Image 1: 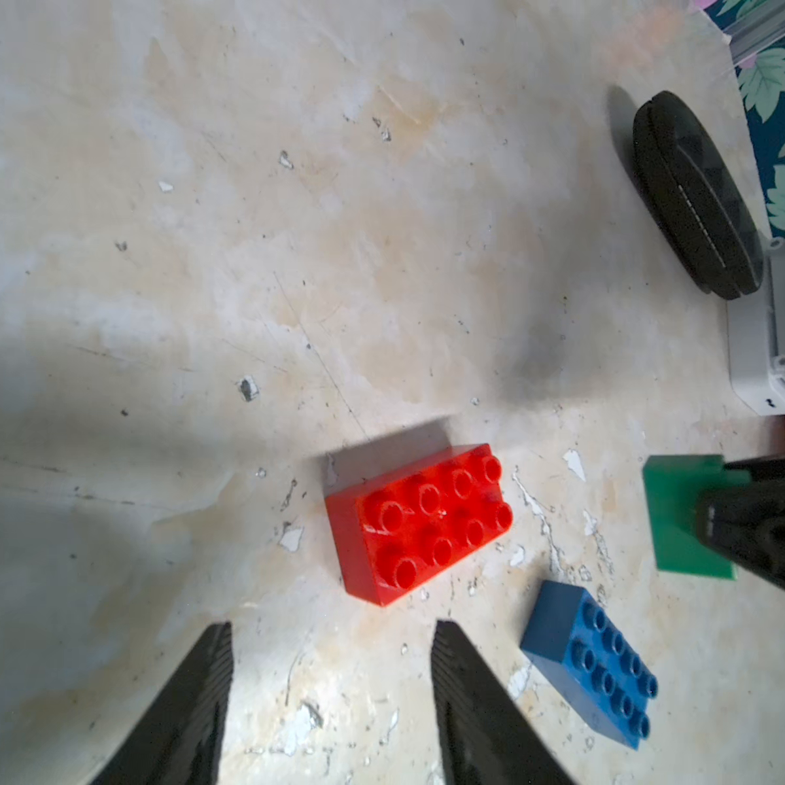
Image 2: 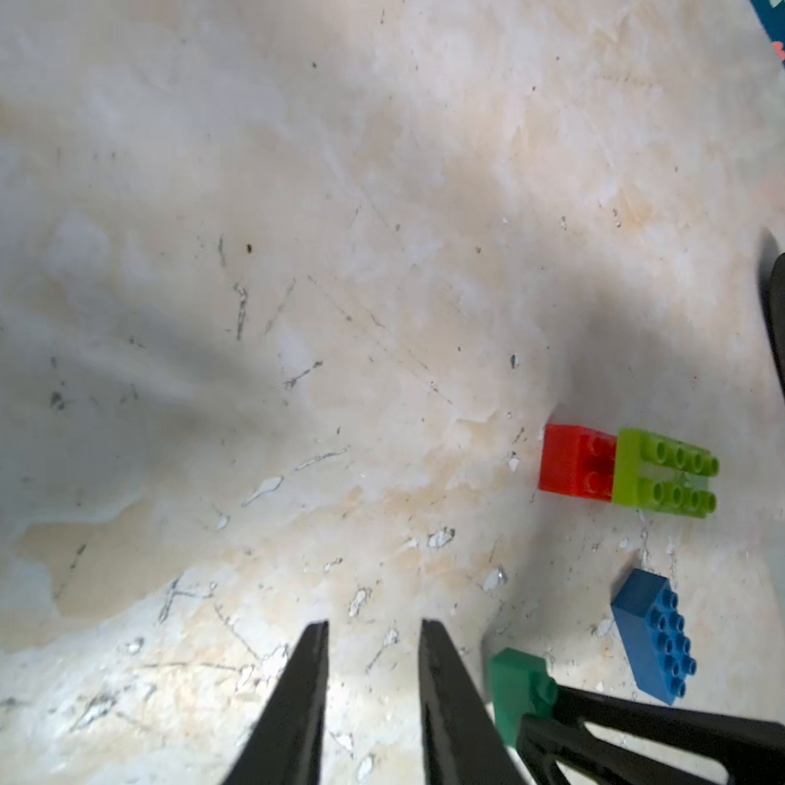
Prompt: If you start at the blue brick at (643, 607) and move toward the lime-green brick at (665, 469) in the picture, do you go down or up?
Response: Up.

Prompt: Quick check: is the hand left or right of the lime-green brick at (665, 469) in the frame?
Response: Left.

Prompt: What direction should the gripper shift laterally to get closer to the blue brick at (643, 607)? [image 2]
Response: Right.

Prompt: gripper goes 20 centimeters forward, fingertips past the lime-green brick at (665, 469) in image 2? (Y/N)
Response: Y.

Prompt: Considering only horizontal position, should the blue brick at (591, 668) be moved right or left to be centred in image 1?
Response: Left.

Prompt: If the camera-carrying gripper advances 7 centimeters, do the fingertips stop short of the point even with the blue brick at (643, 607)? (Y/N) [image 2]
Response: Y.

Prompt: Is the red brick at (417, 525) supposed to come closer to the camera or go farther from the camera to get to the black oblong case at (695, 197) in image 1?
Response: Farther.

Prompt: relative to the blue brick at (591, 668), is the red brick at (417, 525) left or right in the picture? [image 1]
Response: Left.

